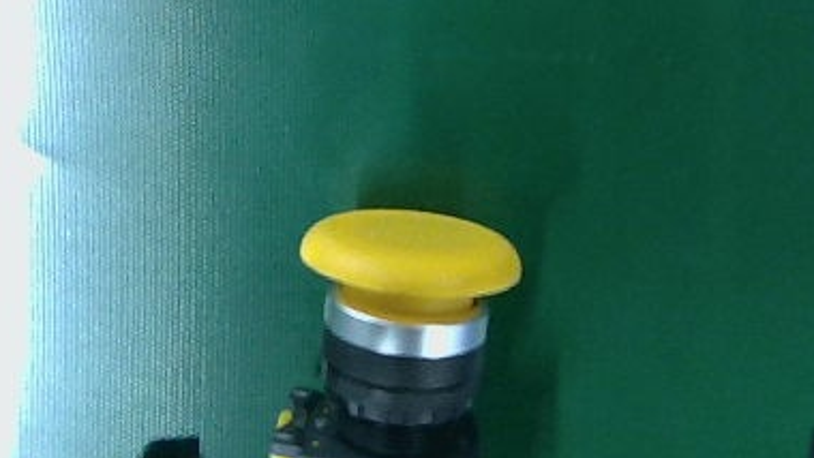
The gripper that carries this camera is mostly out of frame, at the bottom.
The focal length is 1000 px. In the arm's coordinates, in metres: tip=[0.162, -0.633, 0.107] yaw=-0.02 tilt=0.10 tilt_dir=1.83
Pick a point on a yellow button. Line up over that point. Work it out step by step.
Yellow button: pixel (405, 264)
Where the gripper would land: (491, 384)
Offset right in the image ≈ -0.016 m
Offset up in the image ≈ 0.029 m
Image right, in the arm's axes = (cos(yaw), sin(yaw)) = (cos(-0.02), sin(-0.02)) = (1.000, -0.020)
Image up, in the arm's axes = (-sin(yaw), cos(yaw)) = (0.020, 1.000)
Move = offset right × image right + offset up × image up = -0.016 × (1.000, -0.020) + 0.029 × (0.020, 1.000) = (-0.015, 0.029) m
New position = tip + move = (0.162, -0.633) + (-0.015, 0.029) = (0.147, -0.604) m
Distance to move = √((-0.015)² + 0.029²) = 0.033 m
Lined up before the move (within 0.02 m)? 0.033 ≥ 0.02, so no
